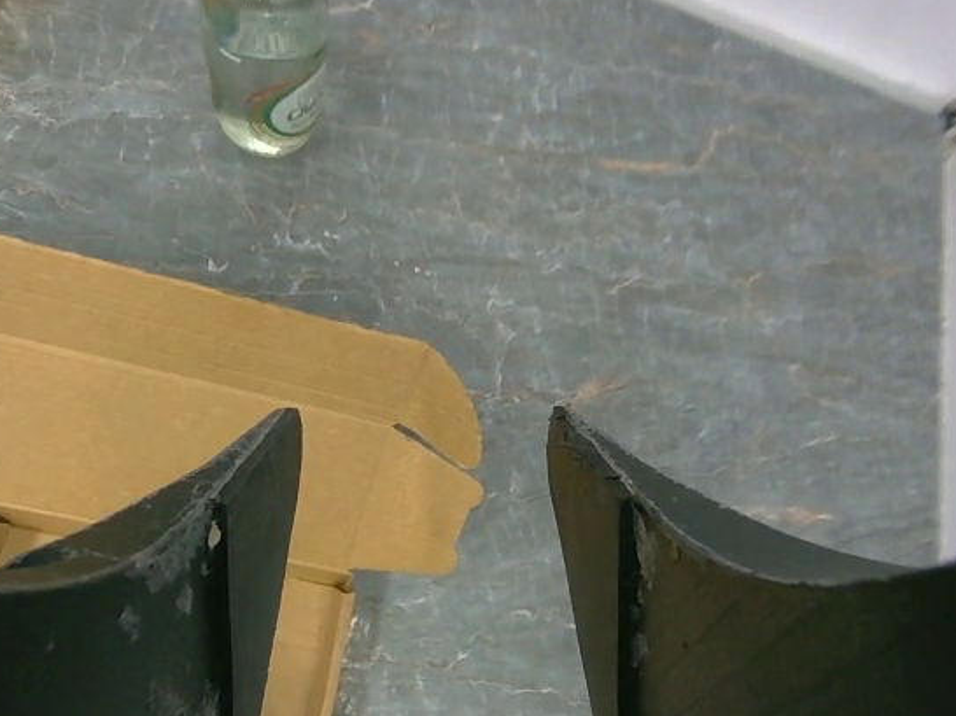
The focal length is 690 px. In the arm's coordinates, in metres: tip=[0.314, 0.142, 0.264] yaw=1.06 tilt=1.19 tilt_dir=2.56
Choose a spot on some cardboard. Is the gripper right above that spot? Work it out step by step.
Cardboard: pixel (28, 412)
Going straight down, the gripper lands at: (357, 495)
Error right in the picture ≈ -0.138 m
Error up in the picture ≈ 0.032 m
Picture right, in the arm's axes = (cos(yaw), sin(yaw)) = (cos(1.06), sin(1.06)) = (0.489, 0.872)
Picture up, in the arm's axes = (-sin(yaw), cos(yaw)) = (-0.872, 0.489)
Move = error right × picture right + error up × picture up = -0.138 × (0.489, 0.872) + 0.032 × (-0.872, 0.489) = (-0.095, -0.105) m
Target = tip + move = (0.314, 0.142) + (-0.095, -0.105) = (0.219, 0.037) m
Length of the move = √((-0.095)² + (-0.105)²) = 0.142 m
Lined up (within 0.02 m)? 0.142 ≥ 0.02, so no
